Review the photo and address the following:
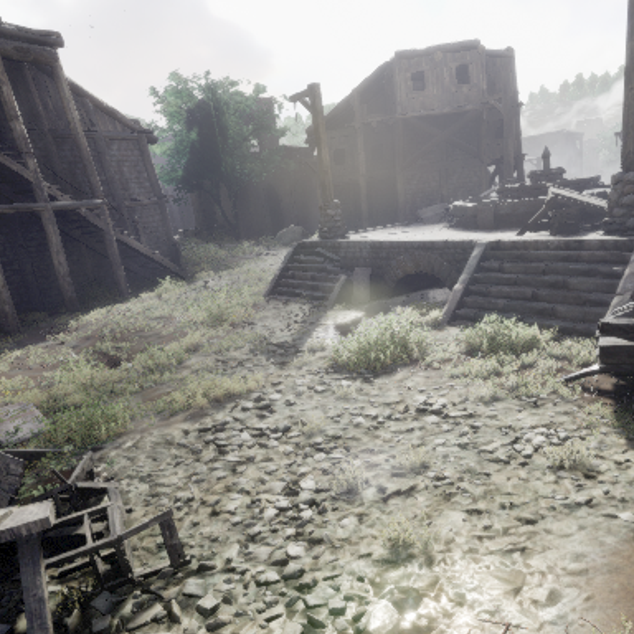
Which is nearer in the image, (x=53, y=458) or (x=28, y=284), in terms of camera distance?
(x=53, y=458)

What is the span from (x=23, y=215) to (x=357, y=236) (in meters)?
12.8

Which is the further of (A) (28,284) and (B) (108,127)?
(B) (108,127)

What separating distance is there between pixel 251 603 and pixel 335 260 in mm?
13566

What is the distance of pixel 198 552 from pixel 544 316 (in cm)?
797

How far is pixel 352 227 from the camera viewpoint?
37.9 m

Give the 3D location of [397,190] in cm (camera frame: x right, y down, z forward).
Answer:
(507, -769, 3346)

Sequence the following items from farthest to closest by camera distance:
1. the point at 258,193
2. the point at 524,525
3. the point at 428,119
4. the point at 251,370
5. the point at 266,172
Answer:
the point at 258,193
the point at 266,172
the point at 428,119
the point at 251,370
the point at 524,525

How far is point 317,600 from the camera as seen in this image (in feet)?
13.0

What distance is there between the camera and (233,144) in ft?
127

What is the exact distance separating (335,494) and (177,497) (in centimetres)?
181

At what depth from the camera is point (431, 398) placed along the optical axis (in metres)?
7.64

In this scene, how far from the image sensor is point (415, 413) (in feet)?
23.6

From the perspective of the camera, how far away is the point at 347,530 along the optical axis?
4.82 metres

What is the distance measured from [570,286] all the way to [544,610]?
25.5ft

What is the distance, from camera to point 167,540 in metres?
4.66

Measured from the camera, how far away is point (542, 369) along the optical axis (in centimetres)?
803

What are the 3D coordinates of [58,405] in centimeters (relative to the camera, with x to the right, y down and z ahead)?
(-474, 168, 1014)

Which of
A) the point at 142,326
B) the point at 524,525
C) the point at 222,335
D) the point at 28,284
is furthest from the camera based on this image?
the point at 28,284

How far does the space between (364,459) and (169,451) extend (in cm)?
277

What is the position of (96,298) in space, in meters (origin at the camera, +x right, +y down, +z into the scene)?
(-8.76, -0.65, 22.38)

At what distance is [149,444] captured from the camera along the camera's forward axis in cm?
754

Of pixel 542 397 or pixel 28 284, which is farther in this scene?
pixel 28 284
